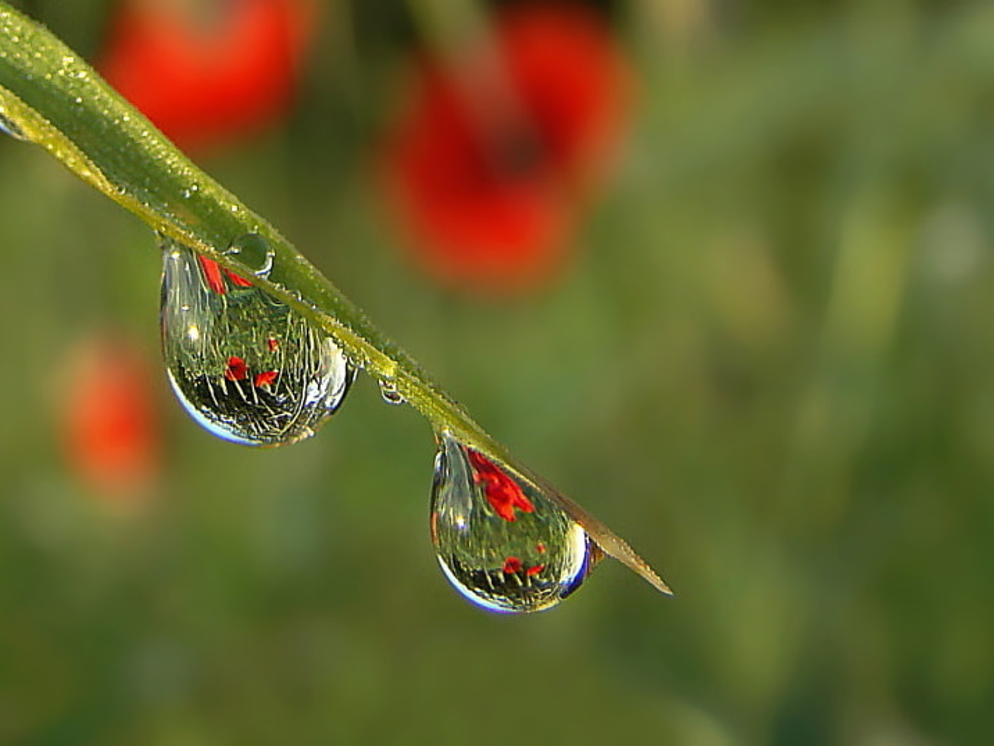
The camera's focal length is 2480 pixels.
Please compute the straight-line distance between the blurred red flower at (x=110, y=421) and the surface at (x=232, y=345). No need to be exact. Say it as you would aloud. Sixteen inches
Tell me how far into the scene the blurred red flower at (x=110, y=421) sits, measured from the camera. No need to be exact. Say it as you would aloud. Twenty-nine inches
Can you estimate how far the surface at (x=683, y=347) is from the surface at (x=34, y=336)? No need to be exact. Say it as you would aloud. Ten inches
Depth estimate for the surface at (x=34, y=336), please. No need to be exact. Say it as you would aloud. Thirty-four inches
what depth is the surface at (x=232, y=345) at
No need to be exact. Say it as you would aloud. Thirteen inches
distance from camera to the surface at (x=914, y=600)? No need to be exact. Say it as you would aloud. Twenty-five inches
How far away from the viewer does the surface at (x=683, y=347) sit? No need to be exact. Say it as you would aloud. Twenty-nine inches
